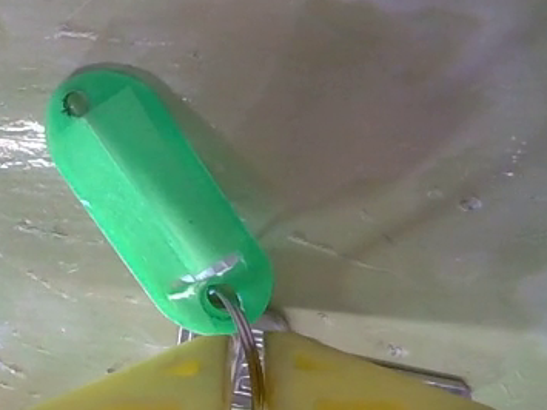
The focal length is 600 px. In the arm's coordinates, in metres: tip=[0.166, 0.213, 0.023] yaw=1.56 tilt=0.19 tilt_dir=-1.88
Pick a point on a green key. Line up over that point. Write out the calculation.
Green key: at (159, 205)
Going straight down, the gripper lands at: (255, 322)
Error right in the picture ≈ -0.014 m
Error up in the picture ≈ 0.023 m
Picture right, in the arm's axes = (cos(yaw), sin(yaw)) = (cos(1.56), sin(1.56)) = (0.011, 1.000)
Picture up, in the arm's axes = (-sin(yaw), cos(yaw)) = (-1.000, 0.011)
Move = error right × picture right + error up × picture up = -0.014 × (0.011, 1.000) + 0.023 × (-1.000, 0.011) = (-0.023, -0.014) m
Target = tip + move = (0.166, 0.213) + (-0.023, -0.014) = (0.143, 0.199) m
Length of the move = √((-0.023)² + (-0.014)²) = 0.027 m
Lined up to begin with (within 0.02 m)? 0.027 ≥ 0.02, so no
